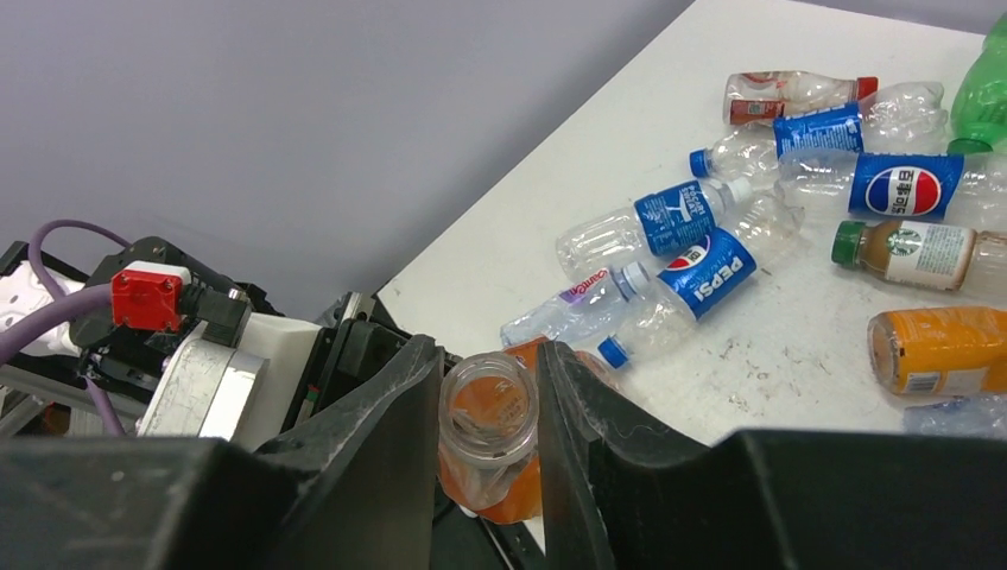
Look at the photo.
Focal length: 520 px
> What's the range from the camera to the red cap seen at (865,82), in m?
approx. 0.531 metres
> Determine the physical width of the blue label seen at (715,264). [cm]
approx. 7.4 centimetres
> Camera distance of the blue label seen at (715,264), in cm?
approx. 48.7 centimetres
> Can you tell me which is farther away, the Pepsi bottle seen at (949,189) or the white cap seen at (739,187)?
the white cap
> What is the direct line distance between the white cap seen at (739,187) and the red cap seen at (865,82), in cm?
approx. 17.4 centimetres
